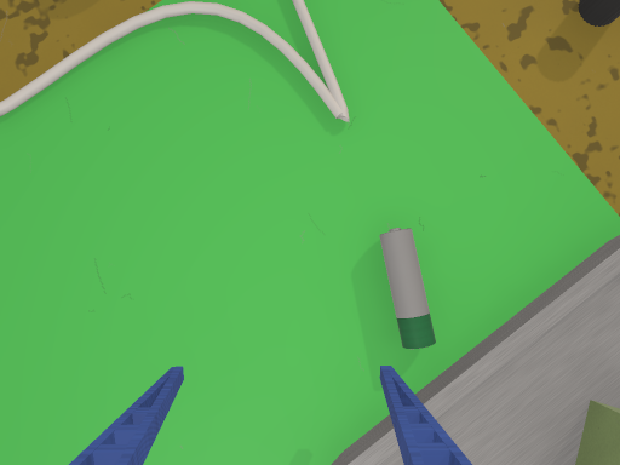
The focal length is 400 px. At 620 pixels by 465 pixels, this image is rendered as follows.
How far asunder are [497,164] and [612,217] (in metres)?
0.06

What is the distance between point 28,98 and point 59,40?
33 mm

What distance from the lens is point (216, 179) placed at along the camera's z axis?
0.19m

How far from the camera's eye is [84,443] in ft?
0.58

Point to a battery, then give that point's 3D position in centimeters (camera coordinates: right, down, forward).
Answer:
[407, 288], at (4.1, 2.4, 16.7)

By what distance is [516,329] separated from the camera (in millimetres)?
166

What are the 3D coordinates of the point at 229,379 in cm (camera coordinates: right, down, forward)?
(-3.6, 6.6, 17.8)

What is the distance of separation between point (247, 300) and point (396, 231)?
7.3 centimetres

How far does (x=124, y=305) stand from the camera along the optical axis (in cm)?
18.1

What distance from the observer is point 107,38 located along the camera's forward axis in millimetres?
188

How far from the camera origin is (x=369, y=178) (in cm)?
18.6

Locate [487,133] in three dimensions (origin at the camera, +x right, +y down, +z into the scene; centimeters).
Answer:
(8.3, -4.6, 18.8)

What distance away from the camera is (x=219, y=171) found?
0.19 meters

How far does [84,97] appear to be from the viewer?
190 mm

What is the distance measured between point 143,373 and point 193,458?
0.04m
